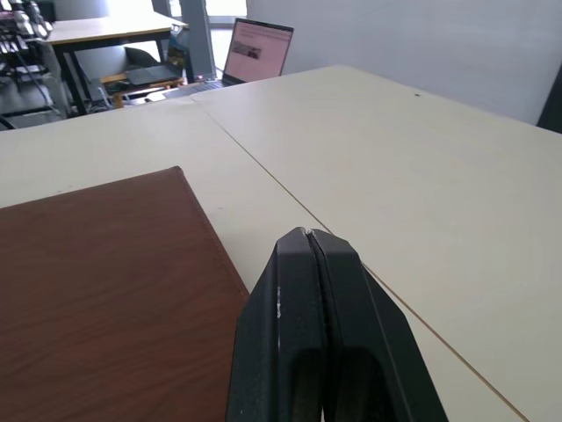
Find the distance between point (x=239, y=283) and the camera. 0.184 metres
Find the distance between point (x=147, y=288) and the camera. 0.184 metres
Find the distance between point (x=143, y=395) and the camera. 0.143 metres
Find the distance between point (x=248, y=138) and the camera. 0.524 metres
